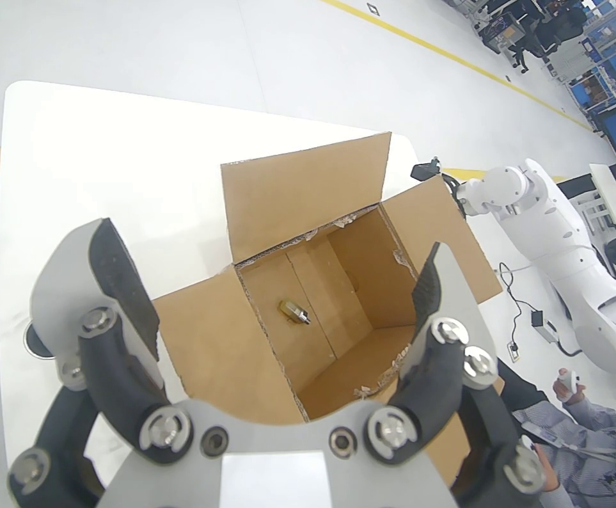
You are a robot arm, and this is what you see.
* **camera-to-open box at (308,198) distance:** 40.4cm
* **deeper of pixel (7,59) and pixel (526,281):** Pixel (526,281)
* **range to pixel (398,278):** 56.4cm
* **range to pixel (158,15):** 133.1cm
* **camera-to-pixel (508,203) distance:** 56.9cm
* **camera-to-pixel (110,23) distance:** 117.5cm
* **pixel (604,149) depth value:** 677.4cm
